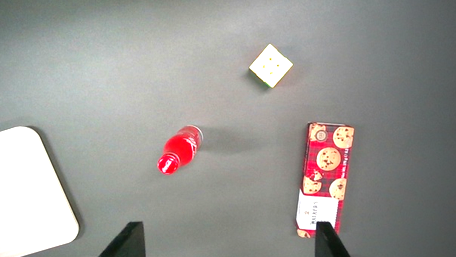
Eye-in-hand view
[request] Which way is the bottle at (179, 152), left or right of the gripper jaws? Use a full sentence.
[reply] With respect to the fingers, the bottle at (179, 152) is located on the left.
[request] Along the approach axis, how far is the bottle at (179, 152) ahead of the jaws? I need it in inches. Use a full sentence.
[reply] Only counting the approach direction, the bottle at (179, 152) is forward of the fingertip plane by 12.1 inches.
